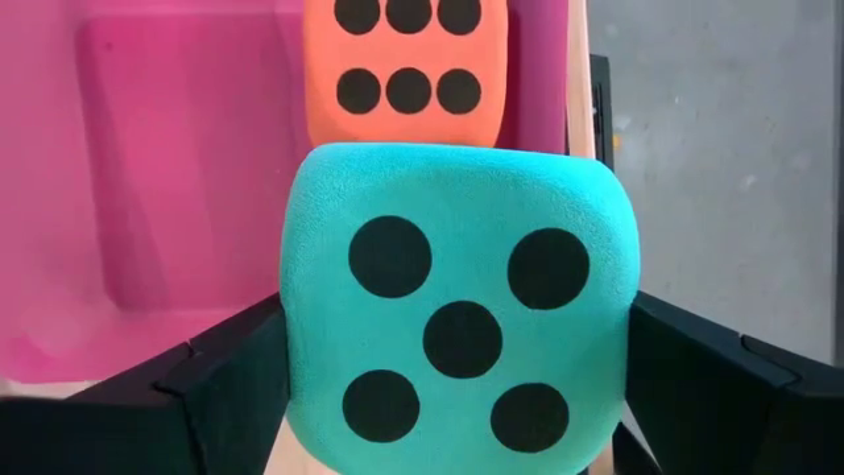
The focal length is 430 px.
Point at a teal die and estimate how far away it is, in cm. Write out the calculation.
Position in the image: (459, 310)
Endpoints: (285, 309), (627, 309)
Apparent size = 627 − 285 = 342 px
True size ≈ 7.2 cm
Distance = focal length × true size ÷ apparent size = 430 × 7.2 ÷ 342 = 9.1 cm
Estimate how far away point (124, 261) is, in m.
0.25
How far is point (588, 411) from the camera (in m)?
0.09
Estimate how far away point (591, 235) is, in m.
0.09
